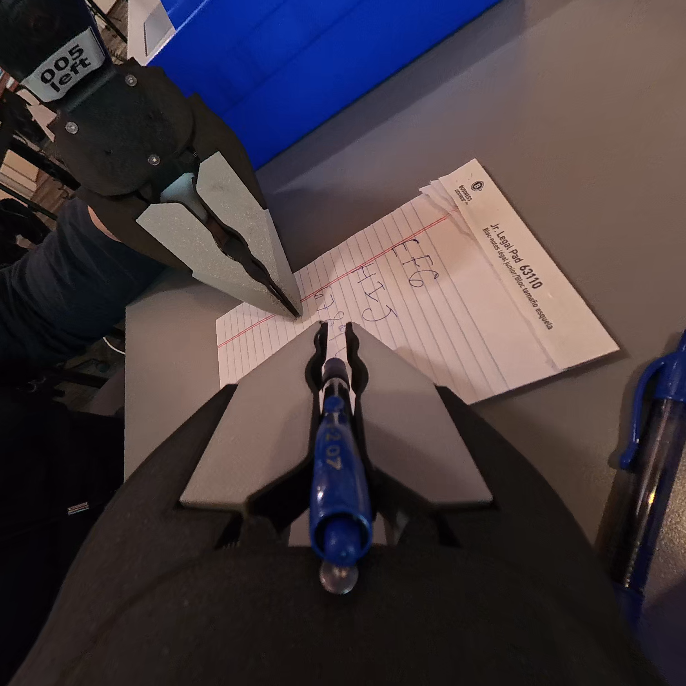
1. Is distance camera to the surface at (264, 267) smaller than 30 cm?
yes
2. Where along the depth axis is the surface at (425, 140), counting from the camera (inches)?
8.4
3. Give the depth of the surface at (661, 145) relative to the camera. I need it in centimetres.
14.5
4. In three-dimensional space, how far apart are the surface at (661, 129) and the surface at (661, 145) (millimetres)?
8
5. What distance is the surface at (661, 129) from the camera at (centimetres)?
14.7
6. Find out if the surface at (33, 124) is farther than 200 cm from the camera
yes
